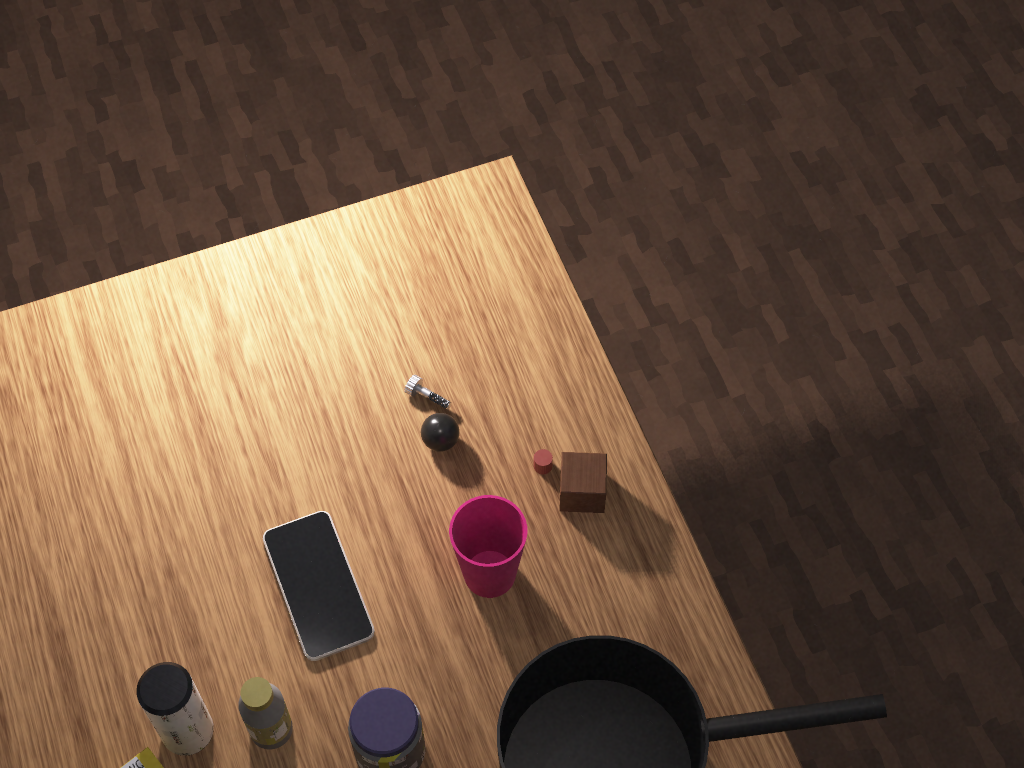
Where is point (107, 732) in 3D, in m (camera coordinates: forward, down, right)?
(1.690, 0.353, -0.410)

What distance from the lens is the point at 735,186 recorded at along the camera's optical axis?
2.956 metres

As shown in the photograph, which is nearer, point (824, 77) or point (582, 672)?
point (582, 672)

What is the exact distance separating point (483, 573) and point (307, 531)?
0.729 feet

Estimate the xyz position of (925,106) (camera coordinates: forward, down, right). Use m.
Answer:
(3.044, -0.507, 0.755)

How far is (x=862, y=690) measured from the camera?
98.30 inches

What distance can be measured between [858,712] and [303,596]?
1.915 ft

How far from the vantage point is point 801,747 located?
96.61 inches

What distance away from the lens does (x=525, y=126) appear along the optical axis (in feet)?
9.918

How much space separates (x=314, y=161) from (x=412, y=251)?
1.061 metres

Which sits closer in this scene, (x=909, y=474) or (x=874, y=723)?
(x=874, y=723)

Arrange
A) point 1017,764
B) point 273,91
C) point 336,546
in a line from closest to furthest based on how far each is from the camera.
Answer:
point 336,546
point 1017,764
point 273,91

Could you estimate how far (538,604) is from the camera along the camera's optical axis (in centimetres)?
175.7

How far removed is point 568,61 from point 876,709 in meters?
1.805

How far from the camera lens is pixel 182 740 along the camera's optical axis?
163.2 centimetres

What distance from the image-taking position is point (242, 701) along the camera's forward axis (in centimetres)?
161.0

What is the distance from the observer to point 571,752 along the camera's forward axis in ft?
5.494
